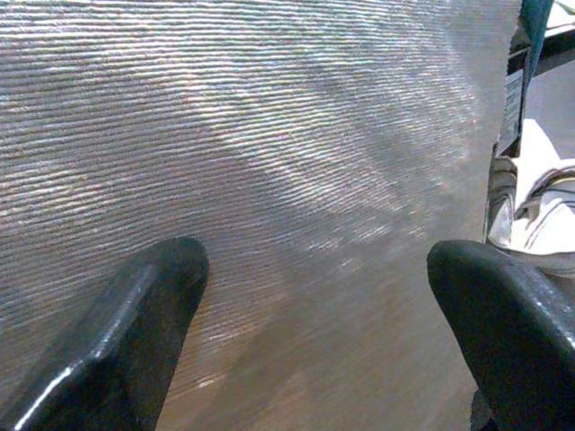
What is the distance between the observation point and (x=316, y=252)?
13.9 centimetres

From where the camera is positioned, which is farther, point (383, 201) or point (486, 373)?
point (383, 201)

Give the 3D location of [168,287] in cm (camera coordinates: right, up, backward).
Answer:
(-2.6, -1.5, -7.5)

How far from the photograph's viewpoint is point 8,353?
85 millimetres

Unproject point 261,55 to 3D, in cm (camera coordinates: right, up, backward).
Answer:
(-0.9, 4.6, -10.6)

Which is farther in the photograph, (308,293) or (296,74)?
(308,293)

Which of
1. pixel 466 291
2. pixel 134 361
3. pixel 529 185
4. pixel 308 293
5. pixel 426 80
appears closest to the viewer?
pixel 134 361

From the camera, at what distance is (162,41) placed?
90 millimetres

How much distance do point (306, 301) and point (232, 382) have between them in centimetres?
4.0

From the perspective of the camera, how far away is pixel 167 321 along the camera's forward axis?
7.6cm

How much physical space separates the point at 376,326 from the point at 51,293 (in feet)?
0.47

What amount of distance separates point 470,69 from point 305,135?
0.13m

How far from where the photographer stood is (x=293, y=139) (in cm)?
11.8

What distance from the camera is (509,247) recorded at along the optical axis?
0.38 m

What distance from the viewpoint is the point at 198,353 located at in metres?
0.12

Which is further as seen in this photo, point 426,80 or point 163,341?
point 426,80

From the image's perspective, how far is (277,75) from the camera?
0.363ft

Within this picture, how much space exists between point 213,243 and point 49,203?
43mm

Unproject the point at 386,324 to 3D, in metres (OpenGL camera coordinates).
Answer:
(0.048, -0.057, -0.189)

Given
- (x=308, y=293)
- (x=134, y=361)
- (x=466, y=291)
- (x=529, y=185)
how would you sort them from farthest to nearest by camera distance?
1. (x=529, y=185)
2. (x=308, y=293)
3. (x=466, y=291)
4. (x=134, y=361)

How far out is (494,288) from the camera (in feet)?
0.24

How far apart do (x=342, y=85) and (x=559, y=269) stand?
34.6 cm

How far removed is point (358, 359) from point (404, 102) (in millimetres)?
122
